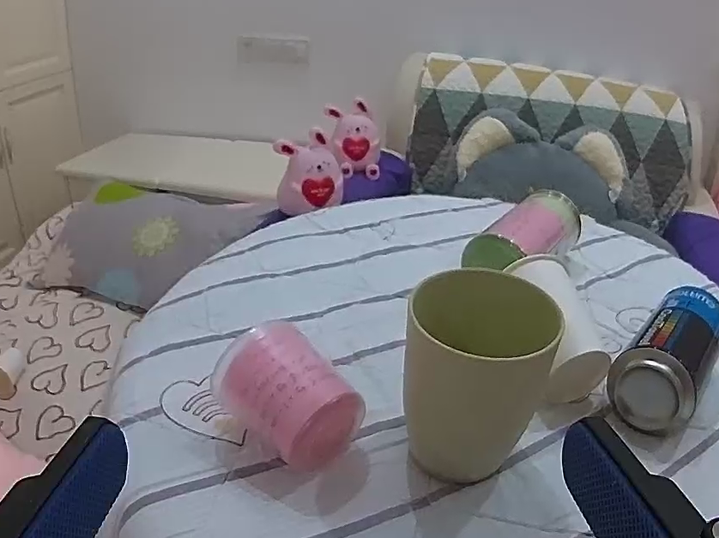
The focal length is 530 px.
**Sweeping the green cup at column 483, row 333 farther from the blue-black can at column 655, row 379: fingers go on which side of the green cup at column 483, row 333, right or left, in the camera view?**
right

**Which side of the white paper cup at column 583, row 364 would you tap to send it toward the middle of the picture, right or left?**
right

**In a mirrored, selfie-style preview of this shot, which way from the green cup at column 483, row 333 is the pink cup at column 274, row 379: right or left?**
right

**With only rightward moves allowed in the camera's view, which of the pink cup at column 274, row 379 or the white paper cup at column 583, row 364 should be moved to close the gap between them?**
the pink cup

